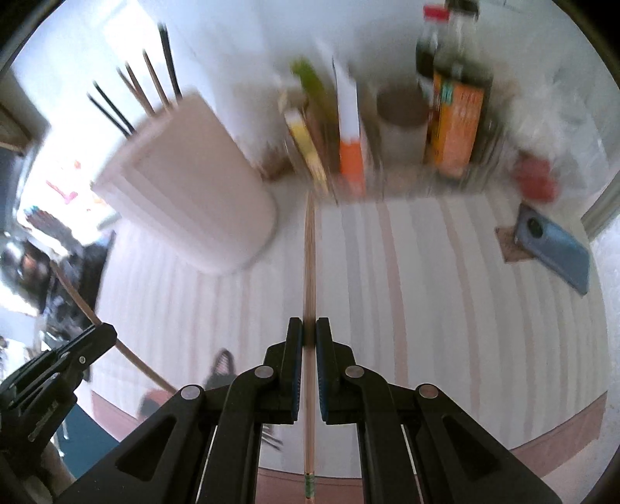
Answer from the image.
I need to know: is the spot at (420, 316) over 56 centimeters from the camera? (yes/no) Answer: No.
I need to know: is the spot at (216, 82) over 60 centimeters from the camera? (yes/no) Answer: No.
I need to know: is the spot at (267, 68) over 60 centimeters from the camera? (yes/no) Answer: No.
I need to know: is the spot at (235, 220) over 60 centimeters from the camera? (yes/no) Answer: No.
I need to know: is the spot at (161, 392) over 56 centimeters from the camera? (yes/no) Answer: No.
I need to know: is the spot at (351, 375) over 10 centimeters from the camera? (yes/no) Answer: No.
